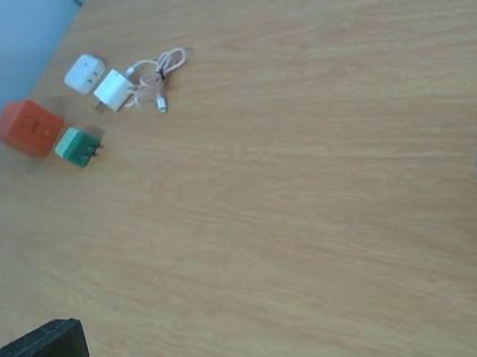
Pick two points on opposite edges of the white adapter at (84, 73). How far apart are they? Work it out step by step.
True span ≈ 5.6 cm
Opposite edges: (73, 89), (96, 58)
Apparent span = √((96 - 73)² + (89 - 58)²) = 39 px
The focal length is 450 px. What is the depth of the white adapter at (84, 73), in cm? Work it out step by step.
Depth = focal length · true span / apparent span = 450 · 5.6 / 39 = 64.6 cm
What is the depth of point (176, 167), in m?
0.471
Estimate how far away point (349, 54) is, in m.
0.415
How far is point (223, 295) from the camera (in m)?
0.366
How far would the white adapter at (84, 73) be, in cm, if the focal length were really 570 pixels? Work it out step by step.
Depth = focal length · true span / apparent span = 570 · 5.6 / 39 = 81.8 cm
